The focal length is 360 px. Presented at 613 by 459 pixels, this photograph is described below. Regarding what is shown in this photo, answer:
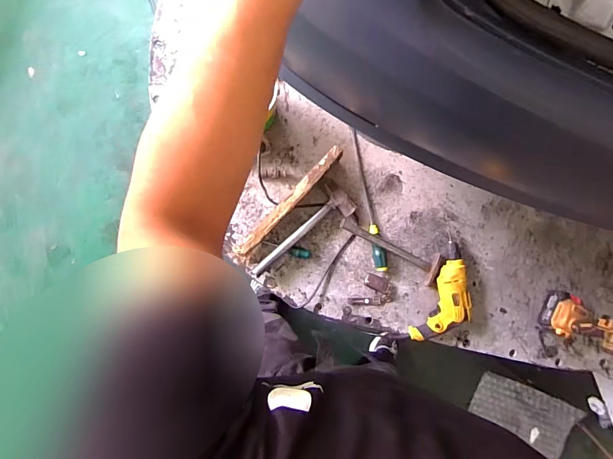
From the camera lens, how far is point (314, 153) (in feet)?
3.166

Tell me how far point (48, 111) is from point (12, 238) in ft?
1.669

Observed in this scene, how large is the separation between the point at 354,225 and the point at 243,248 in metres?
0.292

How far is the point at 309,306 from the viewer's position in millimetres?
977

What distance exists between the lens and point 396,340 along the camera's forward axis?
148.1 centimetres

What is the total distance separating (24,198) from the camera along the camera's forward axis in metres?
1.382

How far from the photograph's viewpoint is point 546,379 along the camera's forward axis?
149.2 centimetres

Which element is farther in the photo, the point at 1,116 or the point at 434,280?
the point at 1,116

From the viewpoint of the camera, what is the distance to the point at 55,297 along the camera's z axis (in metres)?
1.601

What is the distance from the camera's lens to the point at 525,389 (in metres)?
1.558

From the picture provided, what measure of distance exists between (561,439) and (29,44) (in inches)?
108.42

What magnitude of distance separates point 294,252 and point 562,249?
78.4 cm

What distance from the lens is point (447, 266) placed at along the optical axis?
96.9 centimetres

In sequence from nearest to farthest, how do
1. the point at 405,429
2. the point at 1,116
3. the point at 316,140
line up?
the point at 405,429, the point at 316,140, the point at 1,116

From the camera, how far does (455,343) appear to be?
1.013 meters

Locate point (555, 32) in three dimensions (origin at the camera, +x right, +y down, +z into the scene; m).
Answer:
(0.245, -0.194, 0.352)

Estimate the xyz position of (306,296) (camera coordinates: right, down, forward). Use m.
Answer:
(0.001, 0.182, 0.968)

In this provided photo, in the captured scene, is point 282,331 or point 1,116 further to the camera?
point 1,116

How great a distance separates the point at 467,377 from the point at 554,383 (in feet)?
1.079

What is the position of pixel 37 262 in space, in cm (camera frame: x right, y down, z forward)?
(-109.1, 13.5, 145.0)

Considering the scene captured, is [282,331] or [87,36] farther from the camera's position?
[87,36]

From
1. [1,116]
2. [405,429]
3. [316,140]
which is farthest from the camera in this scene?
[1,116]

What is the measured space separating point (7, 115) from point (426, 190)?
1497 mm
